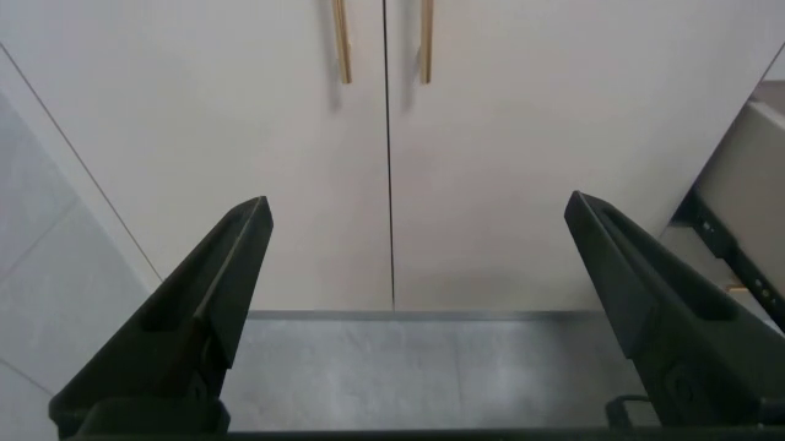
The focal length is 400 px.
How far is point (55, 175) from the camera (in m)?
0.459
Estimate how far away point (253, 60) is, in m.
0.357
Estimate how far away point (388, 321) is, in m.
0.736
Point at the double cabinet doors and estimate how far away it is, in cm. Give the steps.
Position in the image: (393, 147)
Opposite edges: (79, 155), (709, 155)
Apparent size = 709 − 79 = 630 px
Actual size ≈ 69.7 cm
Distance from the camera = focal length × actual size ÷ apparent size = 400 × 69.7 ÷ 630 = 44.3 cm
